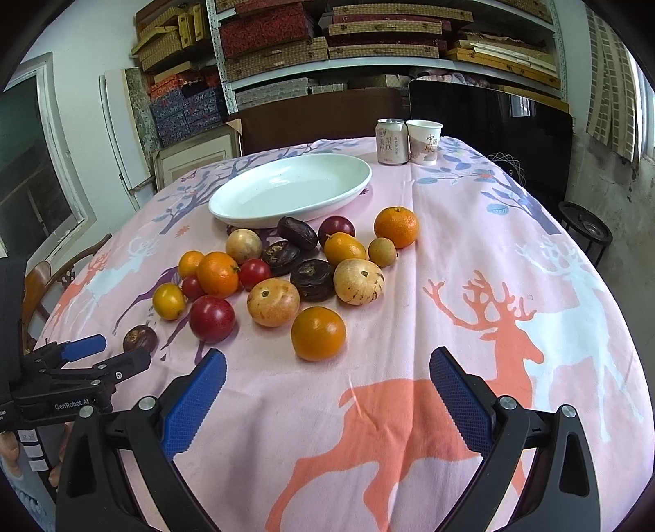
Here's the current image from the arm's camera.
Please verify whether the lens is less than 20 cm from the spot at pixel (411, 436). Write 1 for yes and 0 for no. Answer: 1
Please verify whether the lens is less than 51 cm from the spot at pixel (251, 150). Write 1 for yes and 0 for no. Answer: 0
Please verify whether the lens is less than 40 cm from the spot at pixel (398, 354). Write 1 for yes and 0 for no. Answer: 1
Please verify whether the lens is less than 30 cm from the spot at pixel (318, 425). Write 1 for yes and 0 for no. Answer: 1
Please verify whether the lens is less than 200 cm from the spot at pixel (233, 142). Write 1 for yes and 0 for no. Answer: 1
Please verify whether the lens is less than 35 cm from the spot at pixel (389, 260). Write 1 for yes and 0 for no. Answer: 1
